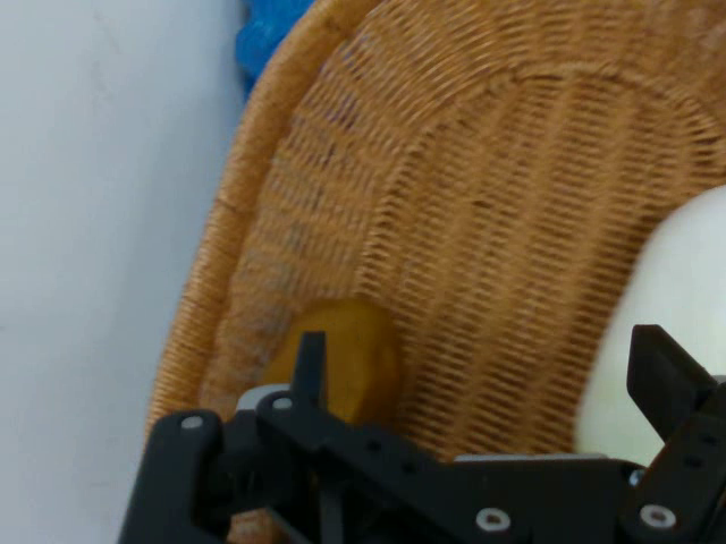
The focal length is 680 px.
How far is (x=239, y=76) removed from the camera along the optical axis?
19.33 inches

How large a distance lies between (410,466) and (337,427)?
1.8 cm

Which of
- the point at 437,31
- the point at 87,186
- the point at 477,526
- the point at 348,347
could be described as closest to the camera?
the point at 477,526

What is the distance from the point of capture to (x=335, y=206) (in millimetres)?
345

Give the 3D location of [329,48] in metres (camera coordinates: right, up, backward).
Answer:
(-0.016, 0.103, -0.318)

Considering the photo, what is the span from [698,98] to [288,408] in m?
0.255

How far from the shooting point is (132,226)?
1.394 feet

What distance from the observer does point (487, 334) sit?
318 millimetres

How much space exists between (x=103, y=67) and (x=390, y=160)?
202mm

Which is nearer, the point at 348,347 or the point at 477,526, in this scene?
the point at 477,526

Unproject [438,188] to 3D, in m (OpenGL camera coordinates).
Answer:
(0.037, 0.041, -0.340)

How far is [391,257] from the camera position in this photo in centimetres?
34.3

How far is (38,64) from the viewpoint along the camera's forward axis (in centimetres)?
40.7

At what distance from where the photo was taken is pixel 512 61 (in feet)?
1.101

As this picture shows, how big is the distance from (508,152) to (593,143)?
0.039 metres

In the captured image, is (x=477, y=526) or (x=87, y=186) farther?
(x=87, y=186)

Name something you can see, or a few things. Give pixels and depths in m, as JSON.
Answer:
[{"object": "white oblong vegetable", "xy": [669, 283], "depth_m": 0.247}, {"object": "yellow-brown fruit", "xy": [346, 357], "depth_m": 0.289}]

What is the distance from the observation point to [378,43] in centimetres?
32.9
